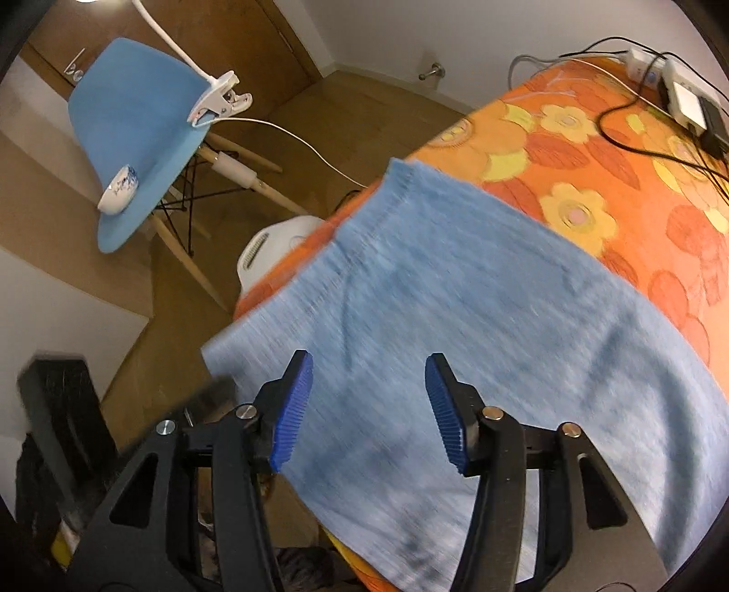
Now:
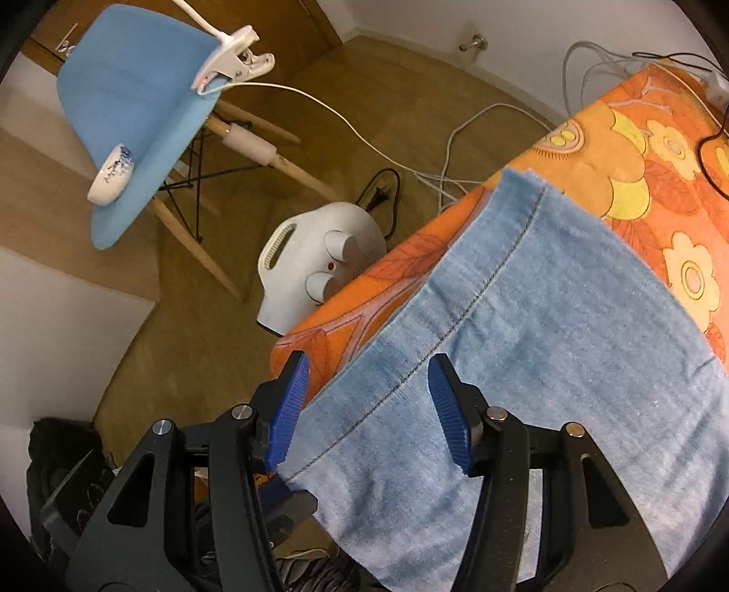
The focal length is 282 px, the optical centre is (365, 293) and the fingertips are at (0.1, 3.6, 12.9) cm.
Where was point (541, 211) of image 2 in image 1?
[414, 182]
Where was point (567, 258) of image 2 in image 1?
[434, 211]
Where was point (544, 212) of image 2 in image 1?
[416, 183]
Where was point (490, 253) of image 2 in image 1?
[374, 215]
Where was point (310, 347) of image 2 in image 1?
[261, 296]
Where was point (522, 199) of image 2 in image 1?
[400, 177]
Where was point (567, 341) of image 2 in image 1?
[434, 267]
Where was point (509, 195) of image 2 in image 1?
[391, 176]
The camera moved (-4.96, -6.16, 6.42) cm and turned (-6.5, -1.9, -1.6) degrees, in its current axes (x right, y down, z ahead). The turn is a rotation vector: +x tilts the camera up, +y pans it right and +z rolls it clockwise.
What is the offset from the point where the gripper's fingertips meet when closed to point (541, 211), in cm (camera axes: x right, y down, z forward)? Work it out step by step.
Match in image 1: (414, 182)
Lens distortion: too large to triangulate
Estimated depth ≈ 12.5 cm
Right of the camera ≈ 9.4 cm
Down from the camera ≈ -4.4 cm
From the fingertips = (right, down, depth) - fingertips = (9.4, -4.4, 12.5) - (0.1, 3.6, 12.9) = (9.3, -8.0, -0.4) cm
If I closed now, would that point be between the fingertips? no
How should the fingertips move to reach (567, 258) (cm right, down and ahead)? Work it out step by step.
Match in image 1: (434, 211)
Lens distortion: too large to triangulate
Estimated depth ≈ 11.6 cm
Right of the camera ≈ 10.3 cm
Down from the camera ≈ -1.7 cm
From the fingertips = (right, down, depth) - fingertips = (10.3, -1.7, 11.6) - (0.1, 3.6, 12.9) = (10.2, -5.3, -1.3) cm
If I closed now, would that point be between the fingertips? no
